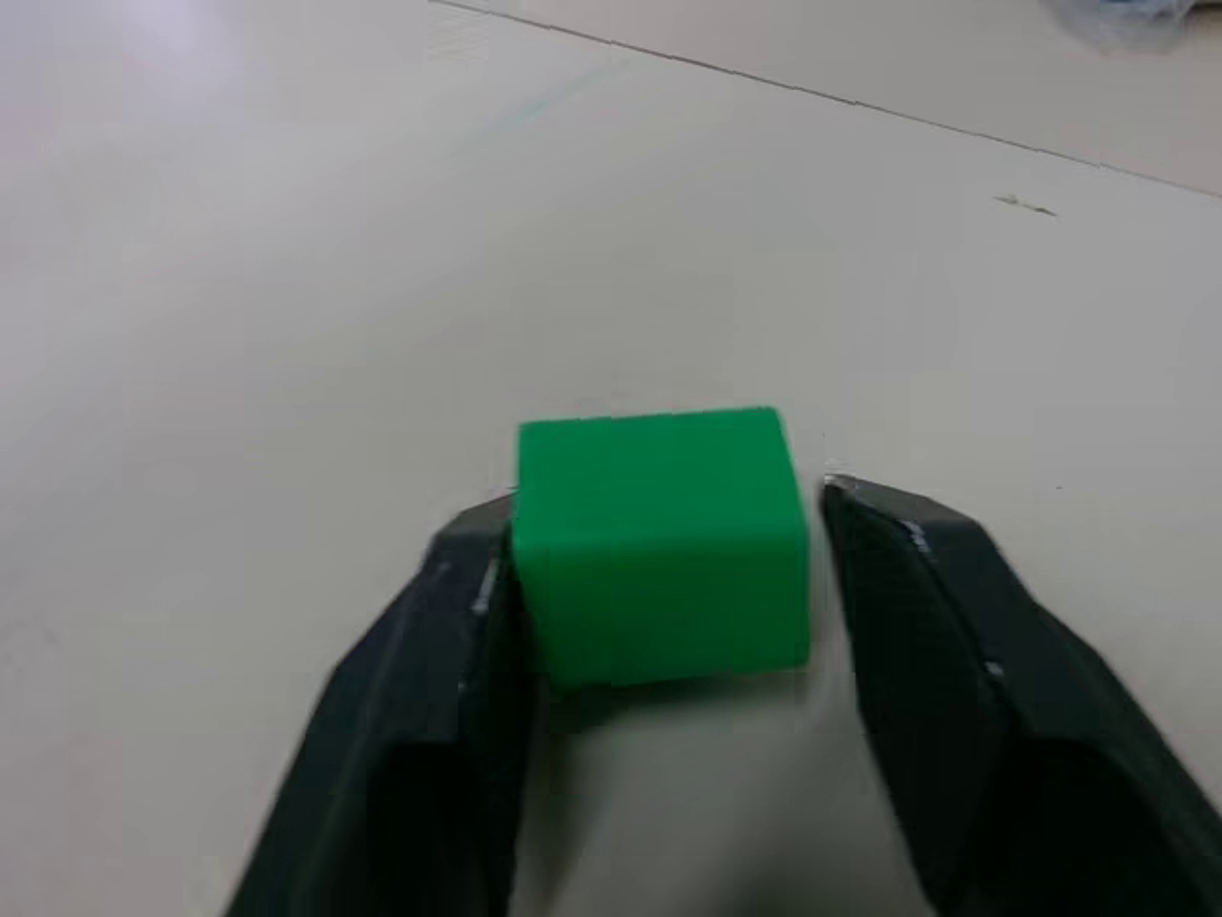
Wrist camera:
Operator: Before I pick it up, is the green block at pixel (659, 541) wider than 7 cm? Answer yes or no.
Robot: No
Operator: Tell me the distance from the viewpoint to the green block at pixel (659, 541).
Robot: About 7.4 cm
